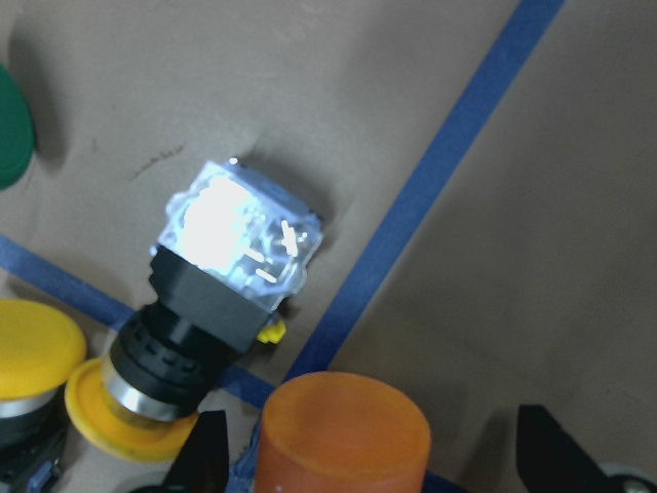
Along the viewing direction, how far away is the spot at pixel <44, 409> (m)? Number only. 0.138
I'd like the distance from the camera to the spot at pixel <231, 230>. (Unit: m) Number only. 0.114
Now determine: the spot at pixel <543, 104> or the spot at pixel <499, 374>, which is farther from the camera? spot at pixel <499, 374>
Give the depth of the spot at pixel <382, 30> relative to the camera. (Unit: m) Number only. 0.128
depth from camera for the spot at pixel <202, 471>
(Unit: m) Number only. 0.122
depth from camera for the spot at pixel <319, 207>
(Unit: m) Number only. 0.140
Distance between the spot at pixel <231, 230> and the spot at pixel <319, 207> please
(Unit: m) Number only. 0.034
